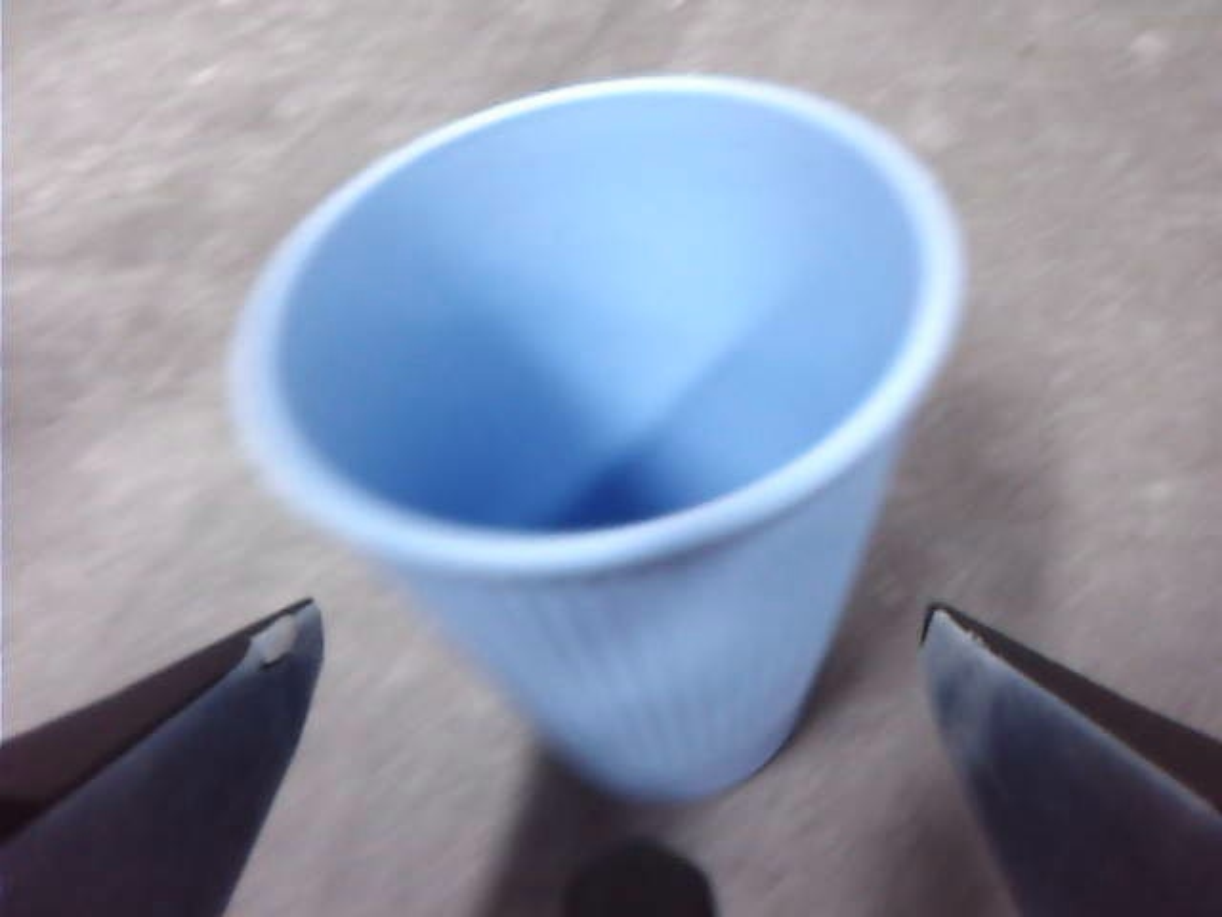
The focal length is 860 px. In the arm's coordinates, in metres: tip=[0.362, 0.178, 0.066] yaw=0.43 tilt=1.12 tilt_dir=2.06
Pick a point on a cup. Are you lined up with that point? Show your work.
Cup: at (611, 440)
Where the gripper would land if it went straight down: (653, 763)
Error right in the picture ≈ -0.003 m
Error up in the picture ≈ 0.048 m
Picture right, in the arm's axes = (cos(yaw), sin(yaw)) = (cos(0.43), sin(0.43)) = (0.909, 0.417)
Picture up, in the arm's axes = (-sin(yaw), cos(yaw)) = (-0.417, 0.909)
Move = error right × picture right + error up × picture up = -0.003 × (0.909, 0.417) + 0.048 × (-0.417, 0.909) = (-0.023, 0.042) m
Goal = tip + move = (0.362, 0.178) + (-0.023, 0.042) = (0.339, 0.220) m
Length of the move = √((-0.023)² + 0.042²) = 0.048 m
Lined up (within 0.02 m)? 0.048 ≥ 0.02, so no
